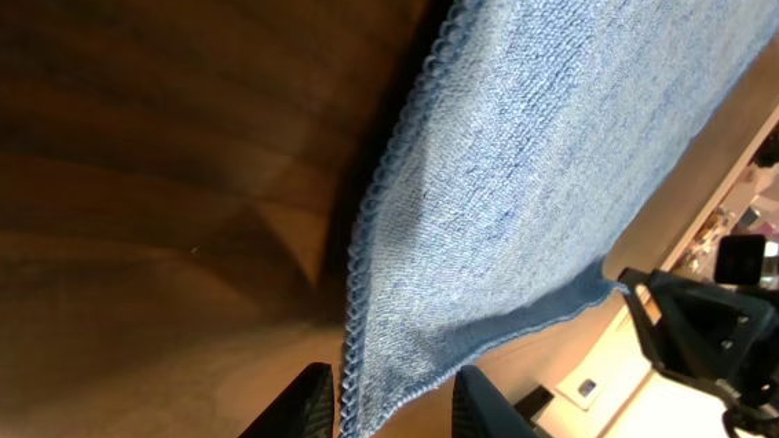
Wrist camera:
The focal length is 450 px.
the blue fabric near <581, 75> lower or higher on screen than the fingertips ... higher
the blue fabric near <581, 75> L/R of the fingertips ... right
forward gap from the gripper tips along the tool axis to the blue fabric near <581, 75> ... 65 millimeters
